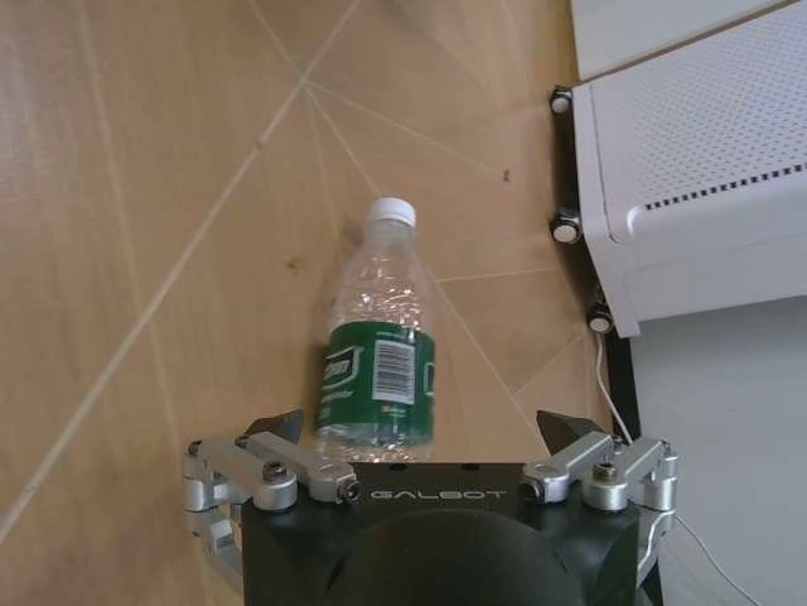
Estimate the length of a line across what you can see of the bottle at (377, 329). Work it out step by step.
True span ~ 5.7 cm
Opposite edges: (330, 328), (431, 331)
Span in pixels = sqrt((431 - 330)**2 + (331 - 328)**2) = 101 px
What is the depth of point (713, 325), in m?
1.170
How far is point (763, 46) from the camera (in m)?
0.965
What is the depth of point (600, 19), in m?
1.359
